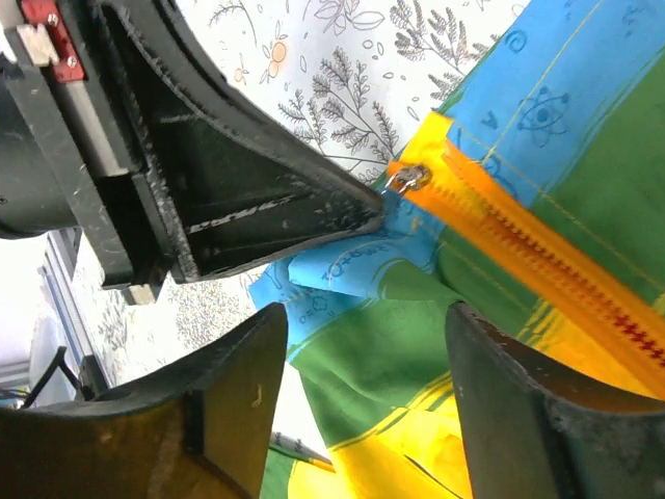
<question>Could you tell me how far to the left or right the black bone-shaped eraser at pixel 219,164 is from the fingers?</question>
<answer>Not in this picture</answer>
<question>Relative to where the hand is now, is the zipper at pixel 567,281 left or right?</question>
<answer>Right</answer>
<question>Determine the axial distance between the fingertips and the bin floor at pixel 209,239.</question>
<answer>Can't see any bin floor</answer>
